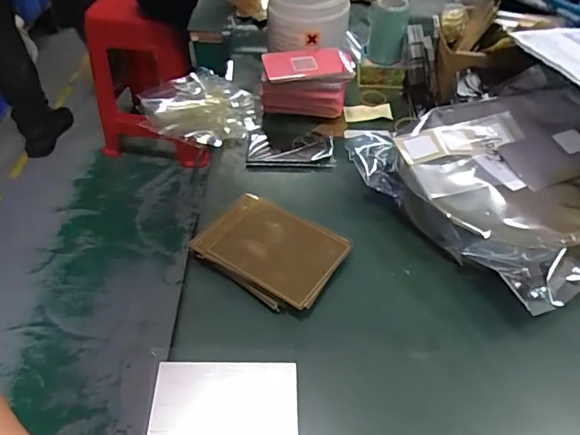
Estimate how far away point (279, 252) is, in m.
0.394
